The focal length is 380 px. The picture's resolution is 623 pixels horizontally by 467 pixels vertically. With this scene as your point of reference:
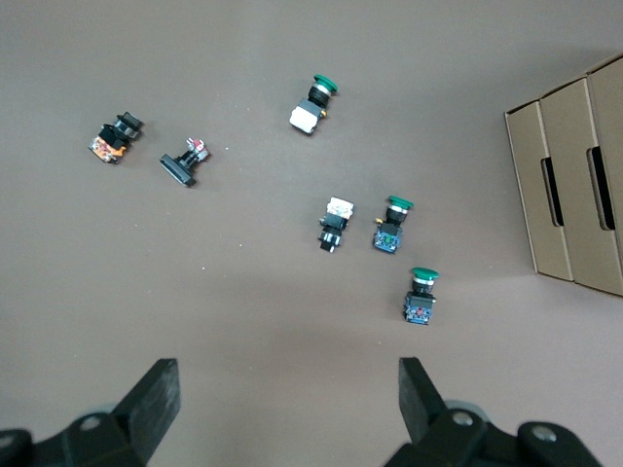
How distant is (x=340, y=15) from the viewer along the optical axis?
541 mm

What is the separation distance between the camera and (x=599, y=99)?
36.9 cm

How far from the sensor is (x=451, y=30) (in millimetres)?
537

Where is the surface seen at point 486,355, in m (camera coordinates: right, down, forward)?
(0.261, 0.183, 0.567)

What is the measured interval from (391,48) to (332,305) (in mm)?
388

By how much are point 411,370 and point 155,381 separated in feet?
0.30

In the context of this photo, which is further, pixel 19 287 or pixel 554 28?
pixel 19 287

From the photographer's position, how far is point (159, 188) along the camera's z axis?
566 mm

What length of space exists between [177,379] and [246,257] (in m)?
0.42

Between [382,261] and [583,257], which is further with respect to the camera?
[382,261]

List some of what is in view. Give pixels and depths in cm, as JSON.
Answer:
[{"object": "green-capped push buttons", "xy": [389, 229], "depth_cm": 53.5}]

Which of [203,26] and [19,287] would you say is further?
[19,287]

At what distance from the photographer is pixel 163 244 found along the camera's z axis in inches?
22.51

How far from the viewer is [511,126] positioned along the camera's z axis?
532 millimetres

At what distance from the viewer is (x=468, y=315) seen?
0.56m

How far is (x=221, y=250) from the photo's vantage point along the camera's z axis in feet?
1.87

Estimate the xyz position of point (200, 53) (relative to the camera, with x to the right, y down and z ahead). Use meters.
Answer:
(-0.168, -0.268, 0.550)

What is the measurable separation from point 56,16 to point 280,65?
341 millimetres
